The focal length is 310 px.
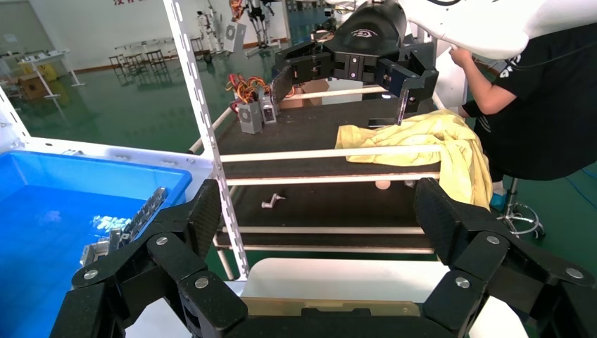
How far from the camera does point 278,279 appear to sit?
77.0cm

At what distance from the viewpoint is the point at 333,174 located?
3.867ft

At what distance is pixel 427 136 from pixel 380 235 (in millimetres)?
513

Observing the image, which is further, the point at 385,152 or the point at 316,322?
the point at 385,152

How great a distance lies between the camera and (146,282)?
0.329ft

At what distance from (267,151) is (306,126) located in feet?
0.966

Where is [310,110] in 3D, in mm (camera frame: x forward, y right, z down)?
(1711, 65, -345)

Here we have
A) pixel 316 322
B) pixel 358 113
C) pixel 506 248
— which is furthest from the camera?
pixel 358 113

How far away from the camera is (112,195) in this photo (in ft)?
1.940

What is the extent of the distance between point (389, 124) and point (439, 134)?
0.302 m

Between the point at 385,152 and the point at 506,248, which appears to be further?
the point at 385,152

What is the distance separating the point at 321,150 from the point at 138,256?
1.129 meters

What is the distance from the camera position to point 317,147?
1.343 m

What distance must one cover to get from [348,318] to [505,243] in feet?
0.217

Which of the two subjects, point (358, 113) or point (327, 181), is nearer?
point (327, 181)

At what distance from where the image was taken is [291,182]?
1.213 m

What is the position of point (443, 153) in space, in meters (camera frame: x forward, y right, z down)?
(1.104, 0.521, -0.071)

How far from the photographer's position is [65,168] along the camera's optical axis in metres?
0.587

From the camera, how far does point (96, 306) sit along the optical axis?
0.080 meters

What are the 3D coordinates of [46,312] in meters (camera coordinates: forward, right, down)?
(0.389, -0.323, 0.179)

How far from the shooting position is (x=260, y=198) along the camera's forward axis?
1708 millimetres

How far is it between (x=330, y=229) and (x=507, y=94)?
876 millimetres

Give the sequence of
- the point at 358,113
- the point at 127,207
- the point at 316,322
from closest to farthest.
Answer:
the point at 316,322 → the point at 127,207 → the point at 358,113
